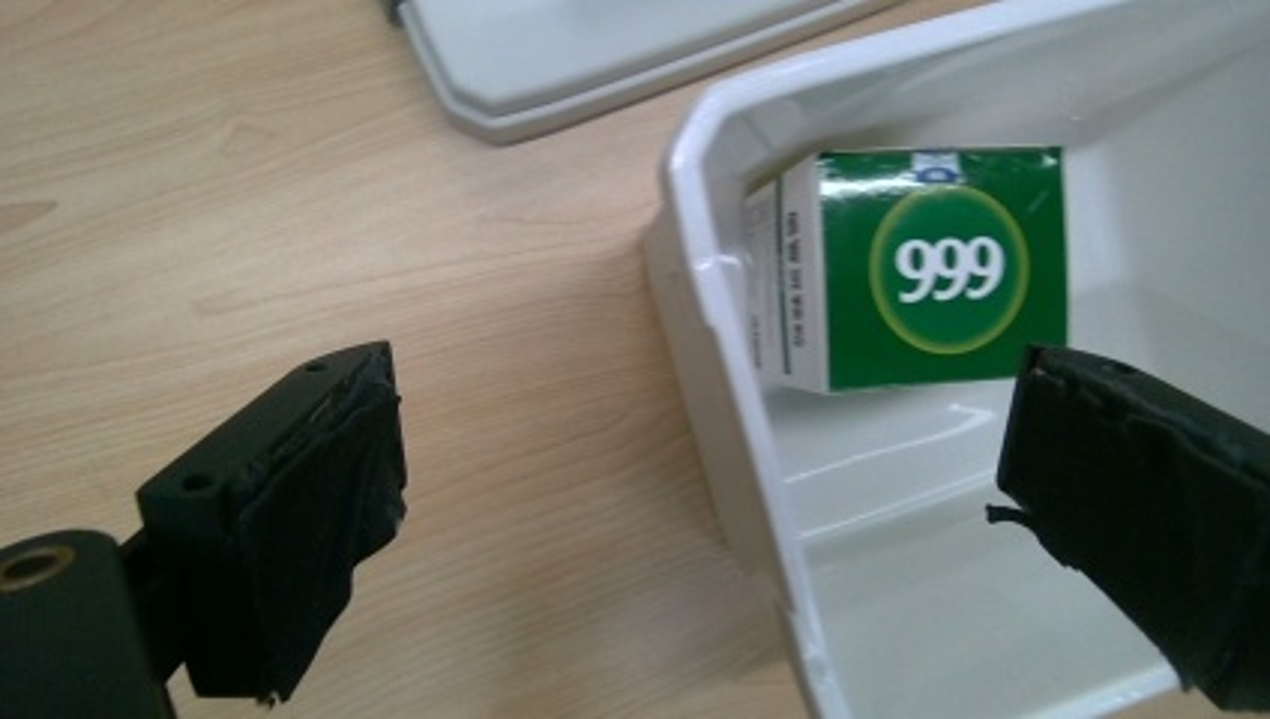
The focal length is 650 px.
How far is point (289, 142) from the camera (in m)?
0.257
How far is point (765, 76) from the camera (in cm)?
14.9
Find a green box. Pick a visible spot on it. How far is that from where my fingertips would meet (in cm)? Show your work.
Where the fingertips would meet: at (694, 397), depth ~ 11.2 cm
Green box: at (906, 277), depth ~ 20.8 cm
Ahead = object depth - fingertip depth = 20.8 - 11.2 = 9.6 cm
Right of the fingertips ~ 7.7 cm
Down from the fingertips ~ -3.3 cm
Total distance = sqrt(ahead**2 + right**2 + down**2) = sqrt(9.6**2 + 7.7**2 + (-3.3)**2) = 12.7 cm
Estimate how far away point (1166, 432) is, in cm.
6.8
